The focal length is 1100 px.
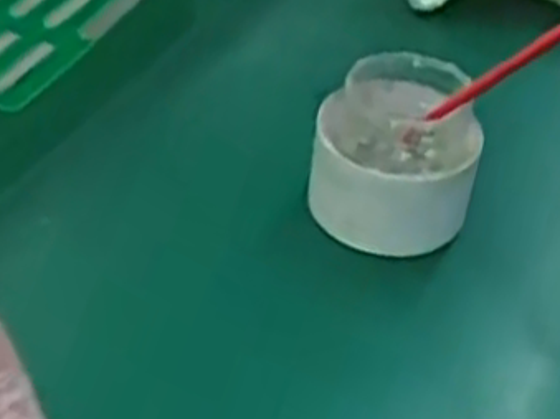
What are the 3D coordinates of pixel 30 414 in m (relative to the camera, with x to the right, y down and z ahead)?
(-0.096, 0.079, 0.428)

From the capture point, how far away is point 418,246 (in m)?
0.567

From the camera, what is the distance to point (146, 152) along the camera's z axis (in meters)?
0.627

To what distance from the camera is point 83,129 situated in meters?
0.635

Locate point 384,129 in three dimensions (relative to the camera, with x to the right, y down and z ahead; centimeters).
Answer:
(5.1, -3.9, 54.1)

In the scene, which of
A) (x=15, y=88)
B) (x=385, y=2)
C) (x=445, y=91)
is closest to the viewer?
(x=445, y=91)

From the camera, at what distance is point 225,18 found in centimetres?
94.9

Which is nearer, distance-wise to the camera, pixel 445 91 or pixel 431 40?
pixel 445 91

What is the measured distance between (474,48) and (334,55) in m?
0.127

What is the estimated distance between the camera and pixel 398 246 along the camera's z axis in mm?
558

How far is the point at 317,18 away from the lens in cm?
86.4

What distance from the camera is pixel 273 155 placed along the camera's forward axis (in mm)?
587

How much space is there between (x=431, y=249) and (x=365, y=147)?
0.066 m

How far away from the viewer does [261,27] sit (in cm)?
92.8

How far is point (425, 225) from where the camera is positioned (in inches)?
21.99

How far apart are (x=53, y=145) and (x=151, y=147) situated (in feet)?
0.207

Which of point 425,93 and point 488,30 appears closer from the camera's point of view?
point 425,93

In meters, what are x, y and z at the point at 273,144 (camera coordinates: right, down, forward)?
(-0.003, -0.035, 0.584)

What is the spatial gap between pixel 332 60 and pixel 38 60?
270 mm

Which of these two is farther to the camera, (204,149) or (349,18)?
(349,18)

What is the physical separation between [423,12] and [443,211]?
0.252 meters

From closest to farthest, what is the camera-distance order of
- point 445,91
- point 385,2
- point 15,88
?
point 445,91 → point 15,88 → point 385,2

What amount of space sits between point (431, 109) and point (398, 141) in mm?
59
